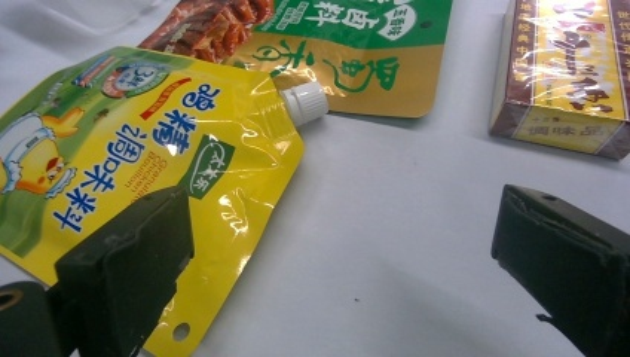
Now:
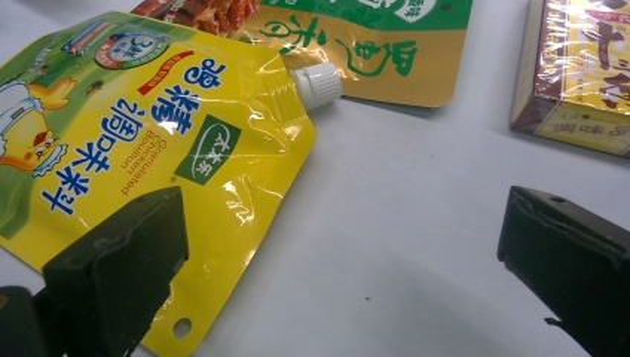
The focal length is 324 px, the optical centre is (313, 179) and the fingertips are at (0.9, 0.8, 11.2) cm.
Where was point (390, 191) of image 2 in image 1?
[376, 198]
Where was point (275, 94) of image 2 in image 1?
[266, 113]
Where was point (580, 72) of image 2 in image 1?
[549, 78]
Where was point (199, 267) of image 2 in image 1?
[197, 274]
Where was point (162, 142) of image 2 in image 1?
[163, 161]
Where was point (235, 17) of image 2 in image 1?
[229, 44]
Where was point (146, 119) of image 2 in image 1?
[148, 141]
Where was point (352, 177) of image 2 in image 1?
[340, 187]
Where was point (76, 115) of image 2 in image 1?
[84, 141]
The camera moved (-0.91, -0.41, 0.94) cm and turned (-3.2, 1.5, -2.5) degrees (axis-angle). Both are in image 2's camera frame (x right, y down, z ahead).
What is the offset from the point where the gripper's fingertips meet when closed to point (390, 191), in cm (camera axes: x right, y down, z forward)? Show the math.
In image 1: (376, 198)
Lens distortion: small
Corrected for the turn = (376, 198) rotated by (3.2, -1.5, 2.5) degrees = (367, 182)
Parallax in x = 367 - 390 = -23 px
Pixels from centre = 367 - 313 = 54 px
Depth = (focal length × move right - pixels from centre × move ahead) / parallax = (324 × (-0.91) - 54 × 0.94) / (-23) = (-294.84 - 50.76) / (-23) = -345.6 / (-23) = 15.0 cm
Right of the camera = (x - centre x) × depth / focal length = (390 - 313) × 15.0 / 324 = 3.6 cm
Down from the camera = (y - centre y) × depth / focal length = (191 - 179) × 15.0 / 324 = 0.6 cm
From the fingertips = (right, down, depth) - fingertips = (3.6, 0.6, 15.0) - (0.9, 0.8, 11.2) = (2.7, -0.2, 3.8) cm
Between the fingers? no
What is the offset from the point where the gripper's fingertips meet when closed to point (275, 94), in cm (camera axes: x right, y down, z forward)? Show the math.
In image 1: (266, 113)
Lens distortion: small
Corrected for the turn = (266, 113) rotated by (3.2, -1.5, 2.5) degrees = (260, 91)
Parallax in x = 260 - 275 = -15 px
Pixels from centre = 260 - 313 = -53 px
Depth = (focal length × move right - pixels from centre × move ahead) / parallax = (324 × (-0.91) - (-53) × 0.94) / (-15) = (-294.84 - (-49.82)) / (-15) = -245.02 / (-15) = 16.3 cm
Right of the camera = (x - centre x) × depth / focal length = (275 - 313) × 16.3 / 324 = -1.9 cm
Down from the camera = (y - centre y) × depth / focal length = (94 - 179) × 16.3 / 324 = -4.3 cm
From the fingertips = (right, down, depth) - fingertips = (-1.9, -4.3, 16.3) - (0.9, 0.8, 11.2) = (-2.8, -5.1, 5.1) cm
Between the fingers? no
